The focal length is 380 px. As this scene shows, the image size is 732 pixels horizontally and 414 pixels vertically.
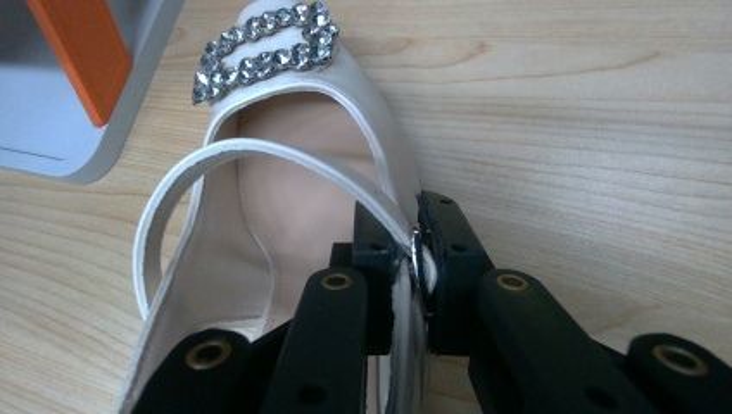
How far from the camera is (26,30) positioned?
240mm

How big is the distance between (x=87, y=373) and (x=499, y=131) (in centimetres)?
21.0

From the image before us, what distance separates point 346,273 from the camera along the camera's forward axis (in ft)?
0.251

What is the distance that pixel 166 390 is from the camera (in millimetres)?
50

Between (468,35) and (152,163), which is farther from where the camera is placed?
(152,163)

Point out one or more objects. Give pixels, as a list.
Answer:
- rhinestone buckle (263, 47)

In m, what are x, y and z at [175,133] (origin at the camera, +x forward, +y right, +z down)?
(0.196, -0.100, -0.038)

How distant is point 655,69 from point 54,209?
0.292m

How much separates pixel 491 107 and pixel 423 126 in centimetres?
2.9

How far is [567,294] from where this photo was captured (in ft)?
0.430

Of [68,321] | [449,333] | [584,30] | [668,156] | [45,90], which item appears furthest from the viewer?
[45,90]

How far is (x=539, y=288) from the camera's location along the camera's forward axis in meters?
0.070

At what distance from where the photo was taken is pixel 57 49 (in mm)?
168

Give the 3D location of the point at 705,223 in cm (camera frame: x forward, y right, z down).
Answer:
(12.6, 11.5, 0.6)

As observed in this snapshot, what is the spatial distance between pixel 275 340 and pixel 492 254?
0.321 feet

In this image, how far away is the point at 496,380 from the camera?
62 mm

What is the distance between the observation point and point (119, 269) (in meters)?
0.181

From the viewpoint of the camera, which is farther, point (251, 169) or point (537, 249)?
point (251, 169)
